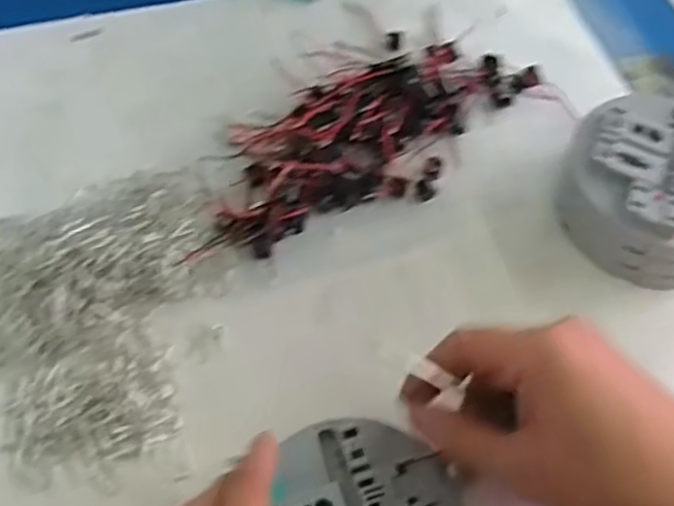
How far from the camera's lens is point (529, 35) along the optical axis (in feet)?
1.649

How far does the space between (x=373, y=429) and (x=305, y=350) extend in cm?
6.1

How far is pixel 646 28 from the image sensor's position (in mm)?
542

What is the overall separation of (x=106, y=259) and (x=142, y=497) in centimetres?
12.2

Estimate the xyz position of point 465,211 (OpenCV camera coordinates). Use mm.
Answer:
(77, -25, 442)

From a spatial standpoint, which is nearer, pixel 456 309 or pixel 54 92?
pixel 456 309

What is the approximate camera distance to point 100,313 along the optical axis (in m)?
0.388

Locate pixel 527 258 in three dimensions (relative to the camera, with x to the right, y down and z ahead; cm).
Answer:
(11.1, 0.3, 43.0)

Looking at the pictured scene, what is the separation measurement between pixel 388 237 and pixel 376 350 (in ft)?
0.237

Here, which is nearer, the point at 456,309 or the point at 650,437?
the point at 650,437

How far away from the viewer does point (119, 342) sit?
1.260 feet

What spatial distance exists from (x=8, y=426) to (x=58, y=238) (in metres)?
0.099

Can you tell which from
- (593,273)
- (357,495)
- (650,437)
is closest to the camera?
(650,437)

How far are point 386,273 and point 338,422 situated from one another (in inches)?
3.72

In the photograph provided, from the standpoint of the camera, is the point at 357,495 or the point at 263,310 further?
the point at 263,310

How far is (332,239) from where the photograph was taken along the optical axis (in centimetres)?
42.3

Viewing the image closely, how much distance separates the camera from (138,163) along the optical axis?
0.453 metres

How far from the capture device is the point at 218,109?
47.6 cm

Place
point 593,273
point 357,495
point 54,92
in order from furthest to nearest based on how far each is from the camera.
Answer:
point 54,92 → point 593,273 → point 357,495

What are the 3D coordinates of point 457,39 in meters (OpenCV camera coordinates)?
(0.080, -0.141, 0.492)

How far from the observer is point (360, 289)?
0.407m

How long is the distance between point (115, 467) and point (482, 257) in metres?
0.225

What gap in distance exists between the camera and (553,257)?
0.430 metres
